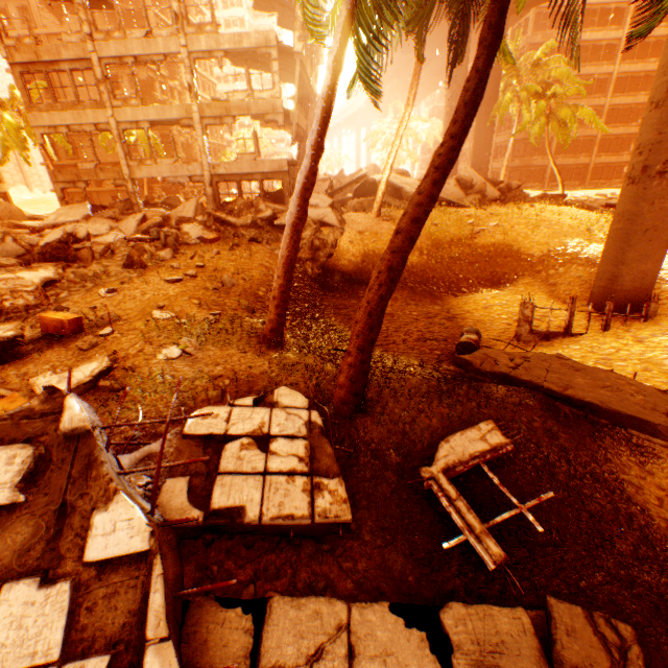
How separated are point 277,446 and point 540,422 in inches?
179

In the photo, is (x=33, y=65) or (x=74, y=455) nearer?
(x=74, y=455)

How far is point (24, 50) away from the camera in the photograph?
59.9ft

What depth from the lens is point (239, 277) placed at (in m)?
11.1

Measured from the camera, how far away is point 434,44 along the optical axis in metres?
37.3

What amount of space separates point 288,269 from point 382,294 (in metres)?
3.09

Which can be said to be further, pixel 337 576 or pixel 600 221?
pixel 600 221

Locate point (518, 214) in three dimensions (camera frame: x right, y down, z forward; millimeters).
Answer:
(10264, -6659, 18609)

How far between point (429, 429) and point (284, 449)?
2458 mm

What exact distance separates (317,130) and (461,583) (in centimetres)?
764

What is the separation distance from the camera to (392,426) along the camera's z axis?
5.47 meters

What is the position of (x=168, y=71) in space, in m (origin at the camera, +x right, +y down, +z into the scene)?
(-22.44, -35.61, 45.31)

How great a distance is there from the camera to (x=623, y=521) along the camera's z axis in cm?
464

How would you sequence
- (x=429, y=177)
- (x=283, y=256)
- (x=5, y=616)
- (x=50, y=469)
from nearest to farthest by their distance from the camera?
(x=5, y=616) → (x=50, y=469) → (x=429, y=177) → (x=283, y=256)

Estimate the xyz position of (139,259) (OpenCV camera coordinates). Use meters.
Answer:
(-6.31, -2.42, 10.83)

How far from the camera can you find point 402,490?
4.66 m

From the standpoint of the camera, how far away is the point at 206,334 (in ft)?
24.6

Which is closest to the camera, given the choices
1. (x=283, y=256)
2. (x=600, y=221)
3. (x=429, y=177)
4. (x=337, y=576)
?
(x=337, y=576)

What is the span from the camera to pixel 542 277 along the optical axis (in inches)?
600

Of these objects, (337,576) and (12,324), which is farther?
(12,324)

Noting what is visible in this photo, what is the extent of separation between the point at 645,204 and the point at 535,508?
11197mm

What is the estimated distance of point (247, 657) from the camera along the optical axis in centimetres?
289

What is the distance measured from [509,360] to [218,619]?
712 cm
